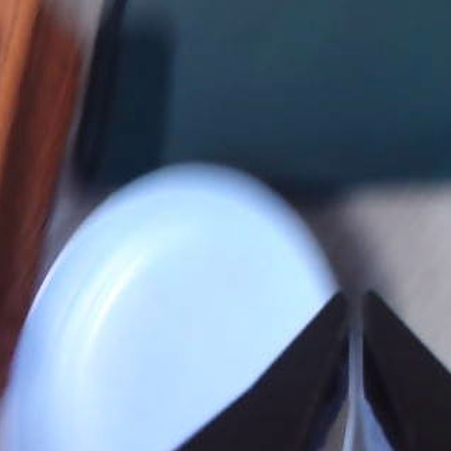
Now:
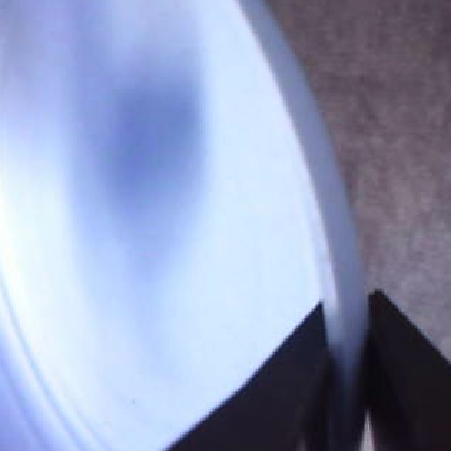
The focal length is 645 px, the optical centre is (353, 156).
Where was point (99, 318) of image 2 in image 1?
out of view
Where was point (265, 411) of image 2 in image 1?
on the gripper
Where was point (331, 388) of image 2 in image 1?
on the gripper
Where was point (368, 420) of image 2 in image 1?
on the gripper
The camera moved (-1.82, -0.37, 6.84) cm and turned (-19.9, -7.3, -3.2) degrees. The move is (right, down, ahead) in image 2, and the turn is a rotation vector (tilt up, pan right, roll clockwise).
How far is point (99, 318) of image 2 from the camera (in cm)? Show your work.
In image 1: out of view, so can't triangulate
Estimated depth: about 19.4 cm
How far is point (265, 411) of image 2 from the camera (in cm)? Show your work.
In image 1: it moves with the camera, so can't triangulate
Estimated depth: about 7.9 cm
